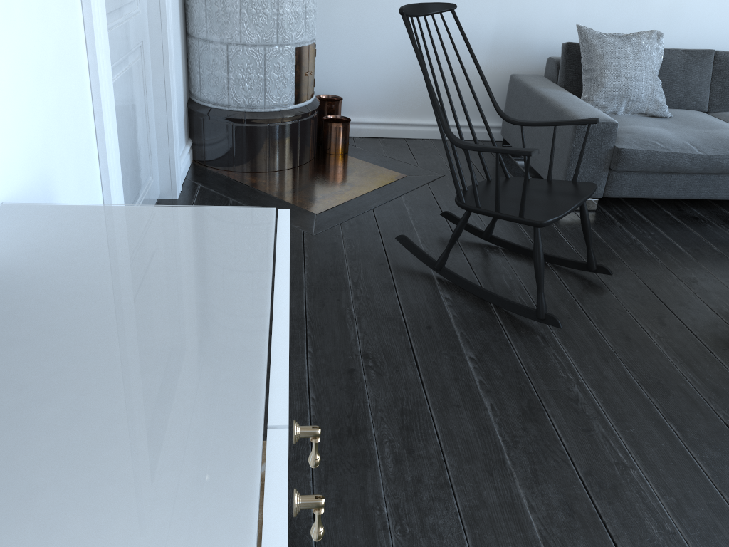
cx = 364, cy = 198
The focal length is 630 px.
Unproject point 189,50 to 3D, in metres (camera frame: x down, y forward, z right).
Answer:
(-0.79, 3.34, -0.93)

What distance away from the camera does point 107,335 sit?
30.4ft

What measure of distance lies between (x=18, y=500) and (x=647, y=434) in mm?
8562

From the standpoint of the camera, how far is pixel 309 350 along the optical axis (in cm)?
202

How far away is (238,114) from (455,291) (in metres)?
1.56

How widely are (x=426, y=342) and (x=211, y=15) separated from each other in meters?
1.99

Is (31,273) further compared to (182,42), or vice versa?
(31,273)

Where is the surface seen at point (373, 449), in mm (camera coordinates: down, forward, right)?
(662, 1653, 23)

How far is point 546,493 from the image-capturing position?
156 centimetres

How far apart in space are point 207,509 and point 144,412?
160cm

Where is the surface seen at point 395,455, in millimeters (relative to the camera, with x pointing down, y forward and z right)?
(671, 1640, 81)

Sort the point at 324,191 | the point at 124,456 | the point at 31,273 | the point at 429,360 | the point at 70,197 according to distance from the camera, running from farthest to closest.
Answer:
the point at 31,273, the point at 124,456, the point at 324,191, the point at 429,360, the point at 70,197

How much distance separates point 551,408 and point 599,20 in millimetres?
2927

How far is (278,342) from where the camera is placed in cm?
86

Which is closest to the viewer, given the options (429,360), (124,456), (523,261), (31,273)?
(429,360)

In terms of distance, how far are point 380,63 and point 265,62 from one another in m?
0.97

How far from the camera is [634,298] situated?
96.6 inches

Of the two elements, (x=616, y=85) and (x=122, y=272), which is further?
(x=122, y=272)

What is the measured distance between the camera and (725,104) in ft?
12.6

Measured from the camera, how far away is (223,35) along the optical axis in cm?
315

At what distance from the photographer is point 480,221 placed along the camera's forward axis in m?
3.02

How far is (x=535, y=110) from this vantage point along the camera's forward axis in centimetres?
350

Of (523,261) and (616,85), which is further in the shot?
(616,85)
